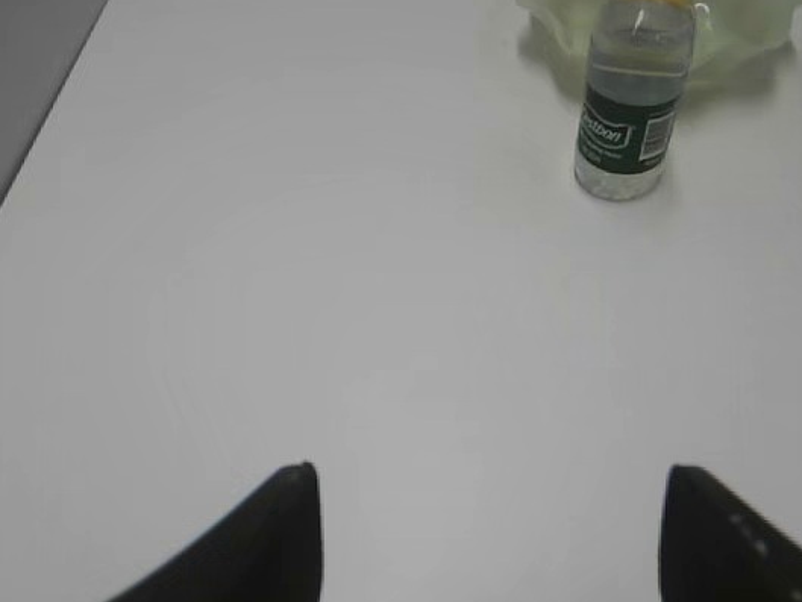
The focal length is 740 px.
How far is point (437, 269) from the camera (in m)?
0.453
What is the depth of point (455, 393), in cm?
39.9
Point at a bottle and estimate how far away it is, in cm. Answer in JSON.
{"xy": [640, 58], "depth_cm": 41.0}
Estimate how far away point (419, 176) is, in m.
0.503
